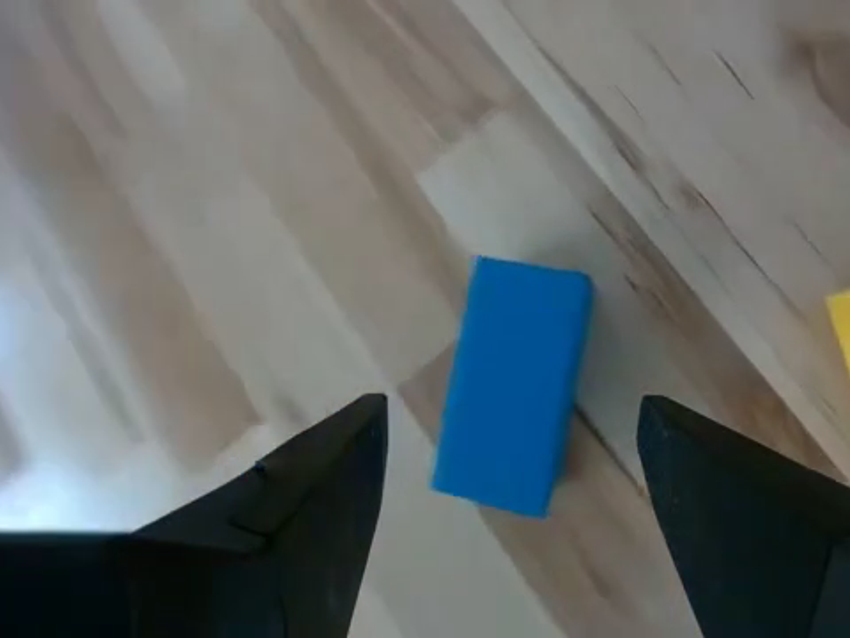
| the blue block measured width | 31 millimetres |
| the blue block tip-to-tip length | 60 millimetres |
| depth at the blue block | 139 millimetres |
